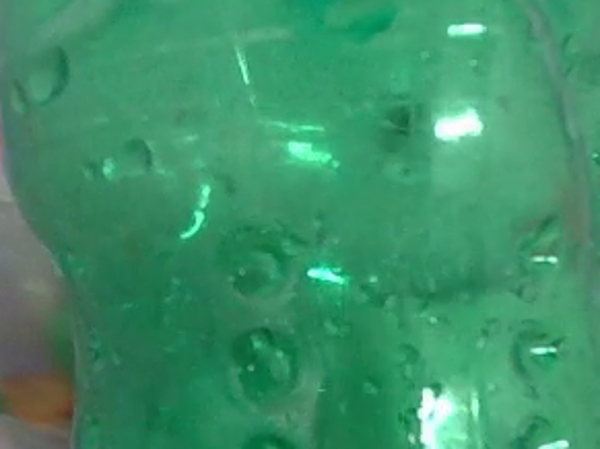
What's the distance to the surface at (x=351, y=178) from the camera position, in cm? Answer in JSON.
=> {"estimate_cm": 6.0}
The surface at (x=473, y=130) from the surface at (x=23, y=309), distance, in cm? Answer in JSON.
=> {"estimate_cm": 34.6}
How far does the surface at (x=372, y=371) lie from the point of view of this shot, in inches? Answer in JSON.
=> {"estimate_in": 2.3}
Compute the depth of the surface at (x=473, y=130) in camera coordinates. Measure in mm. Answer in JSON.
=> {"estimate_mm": 59}
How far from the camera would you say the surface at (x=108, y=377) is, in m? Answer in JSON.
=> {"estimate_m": 0.066}
